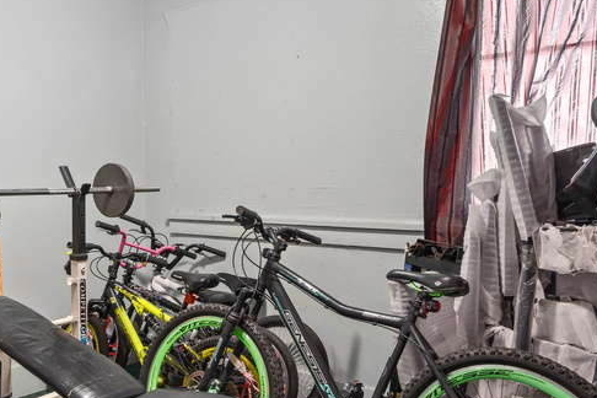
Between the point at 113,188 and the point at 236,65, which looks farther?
the point at 236,65

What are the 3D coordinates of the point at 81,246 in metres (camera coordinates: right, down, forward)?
(-0.86, 0.19, 2.20)

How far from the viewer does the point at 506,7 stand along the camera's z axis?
105 inches

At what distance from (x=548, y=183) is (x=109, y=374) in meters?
1.55

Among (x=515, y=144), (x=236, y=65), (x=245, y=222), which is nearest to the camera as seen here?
(x=515, y=144)

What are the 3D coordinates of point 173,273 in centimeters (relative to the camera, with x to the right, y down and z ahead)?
(-63, 37, 285)

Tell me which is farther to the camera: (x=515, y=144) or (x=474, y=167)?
(x=474, y=167)

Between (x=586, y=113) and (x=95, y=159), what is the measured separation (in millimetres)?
2724

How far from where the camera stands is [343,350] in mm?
3179

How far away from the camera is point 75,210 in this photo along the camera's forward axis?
7.26ft

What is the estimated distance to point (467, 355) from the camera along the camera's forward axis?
1.88m

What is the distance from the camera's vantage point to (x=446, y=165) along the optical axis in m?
2.77

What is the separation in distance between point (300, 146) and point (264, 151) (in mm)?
251

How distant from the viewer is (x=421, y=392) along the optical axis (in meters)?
1.93

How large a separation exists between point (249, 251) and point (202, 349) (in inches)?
42.4

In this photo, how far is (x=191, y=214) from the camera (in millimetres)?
3801

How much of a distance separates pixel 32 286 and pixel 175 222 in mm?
1020

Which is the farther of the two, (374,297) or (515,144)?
(374,297)

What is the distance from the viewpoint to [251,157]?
11.5ft

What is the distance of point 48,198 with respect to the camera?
334 centimetres

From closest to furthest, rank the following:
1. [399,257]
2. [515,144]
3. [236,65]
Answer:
[515,144], [399,257], [236,65]

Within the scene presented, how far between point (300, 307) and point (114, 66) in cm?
200

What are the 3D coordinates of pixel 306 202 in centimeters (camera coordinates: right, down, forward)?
(2, 2, 329)
